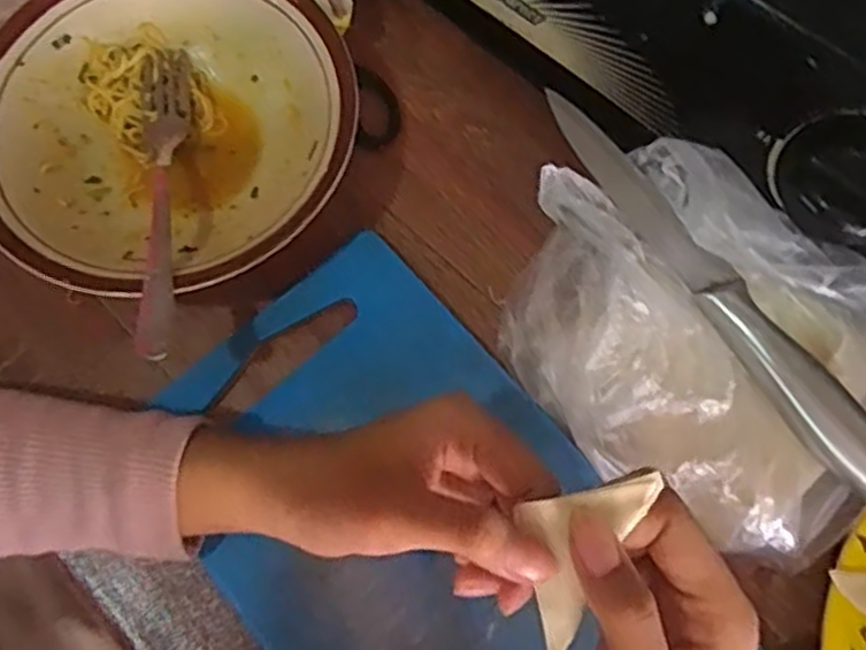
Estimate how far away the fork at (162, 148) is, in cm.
35.5
